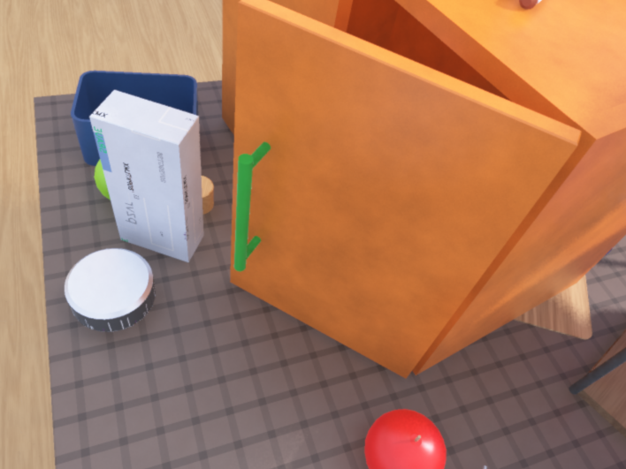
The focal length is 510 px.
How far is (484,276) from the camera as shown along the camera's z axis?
395 mm

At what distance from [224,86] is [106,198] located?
0.697ft

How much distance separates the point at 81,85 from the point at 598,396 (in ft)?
2.277

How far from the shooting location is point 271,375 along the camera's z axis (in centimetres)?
51.4

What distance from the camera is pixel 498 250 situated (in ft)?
1.159

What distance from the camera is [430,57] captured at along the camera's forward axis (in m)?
0.729

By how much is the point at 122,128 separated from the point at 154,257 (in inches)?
7.04

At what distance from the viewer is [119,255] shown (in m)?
0.534

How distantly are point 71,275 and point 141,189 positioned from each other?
0.372 ft

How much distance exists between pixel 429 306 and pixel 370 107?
186 millimetres

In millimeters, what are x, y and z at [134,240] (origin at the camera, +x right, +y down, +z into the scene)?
(-202, 7, 580)

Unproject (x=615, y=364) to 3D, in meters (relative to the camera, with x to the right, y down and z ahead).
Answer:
(0.289, 0.124, 0.491)

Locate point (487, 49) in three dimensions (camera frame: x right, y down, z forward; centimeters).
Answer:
(10.9, -11.6, 32.4)

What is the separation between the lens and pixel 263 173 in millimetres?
416

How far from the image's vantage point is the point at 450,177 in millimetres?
331

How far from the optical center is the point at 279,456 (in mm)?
468

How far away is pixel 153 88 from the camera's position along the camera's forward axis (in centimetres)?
68.1
